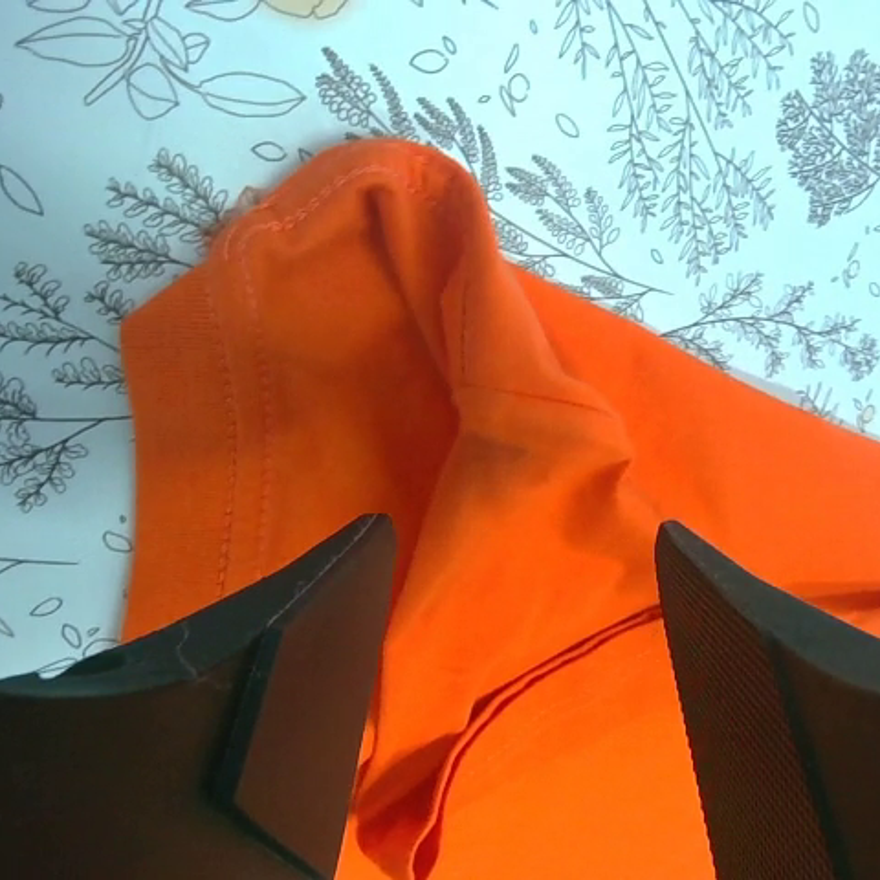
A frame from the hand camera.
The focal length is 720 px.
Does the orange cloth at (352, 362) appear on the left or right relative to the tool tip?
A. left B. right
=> A. left
